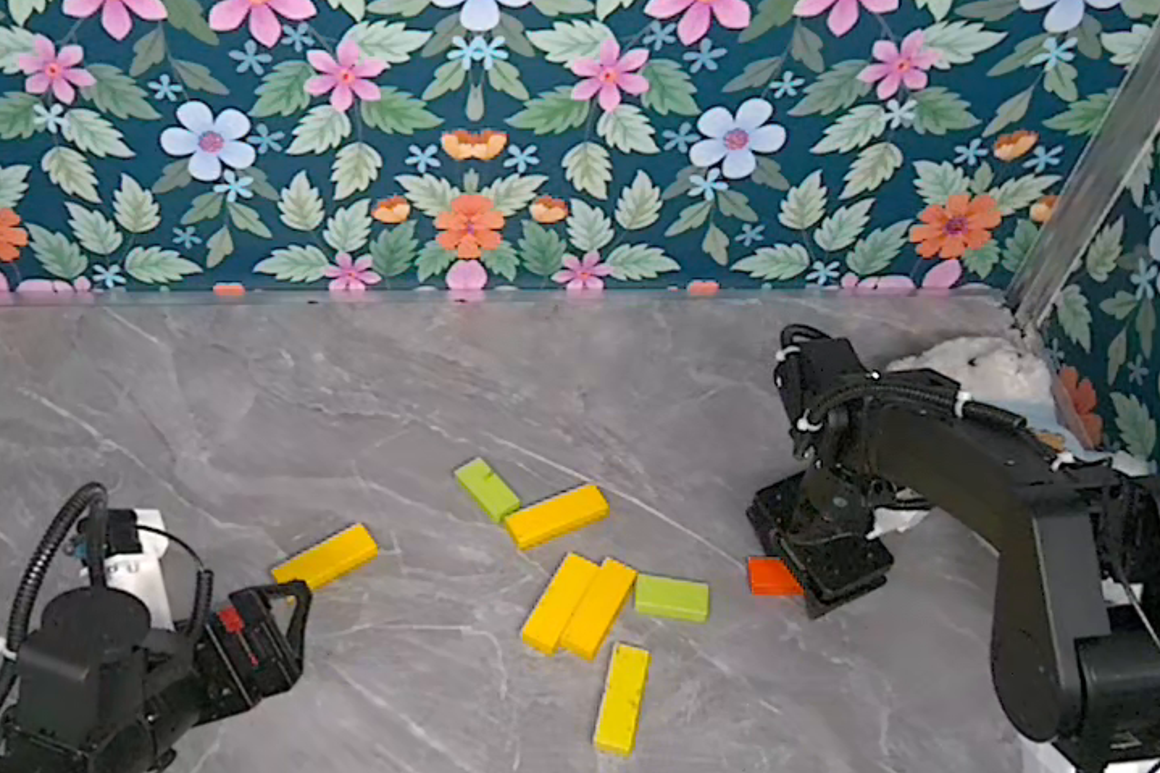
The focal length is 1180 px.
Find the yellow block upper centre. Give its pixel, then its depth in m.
(578, 509), 1.056 m
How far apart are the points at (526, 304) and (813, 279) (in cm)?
31.1
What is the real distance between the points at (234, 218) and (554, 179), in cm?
32.1
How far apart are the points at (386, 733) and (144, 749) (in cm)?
30.1
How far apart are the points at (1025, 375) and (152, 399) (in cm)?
79.6
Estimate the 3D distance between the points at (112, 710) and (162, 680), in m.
0.08
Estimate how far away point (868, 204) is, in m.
1.18
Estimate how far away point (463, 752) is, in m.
0.92
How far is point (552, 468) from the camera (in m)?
1.09
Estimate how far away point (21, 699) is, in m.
0.60
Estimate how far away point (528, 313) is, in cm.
121.9
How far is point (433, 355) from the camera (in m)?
1.18
